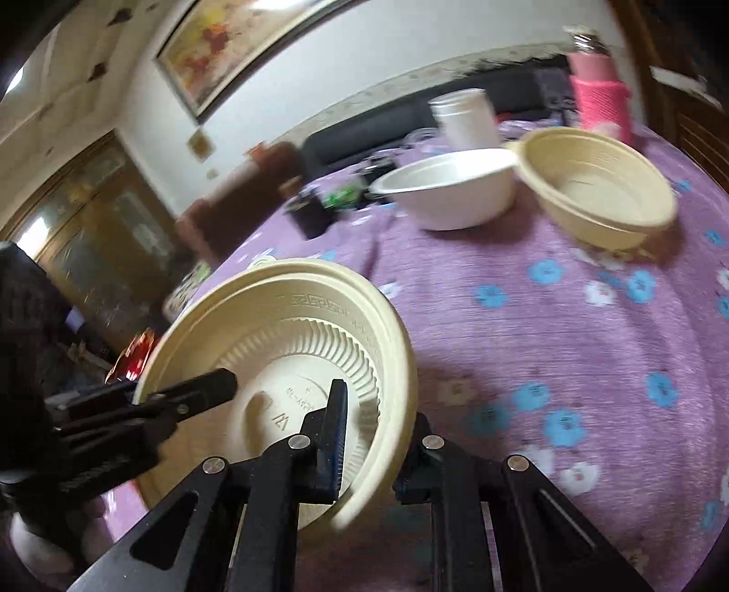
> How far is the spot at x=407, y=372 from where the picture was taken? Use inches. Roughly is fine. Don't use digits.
Three inches.
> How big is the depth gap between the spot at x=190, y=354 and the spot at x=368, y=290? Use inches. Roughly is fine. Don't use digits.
One inch.
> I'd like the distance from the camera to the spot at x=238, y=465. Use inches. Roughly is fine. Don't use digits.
Three inches.
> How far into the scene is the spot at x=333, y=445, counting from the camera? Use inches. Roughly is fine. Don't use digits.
Three inches.
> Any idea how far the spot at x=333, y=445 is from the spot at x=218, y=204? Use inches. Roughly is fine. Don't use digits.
Sixty-one inches.
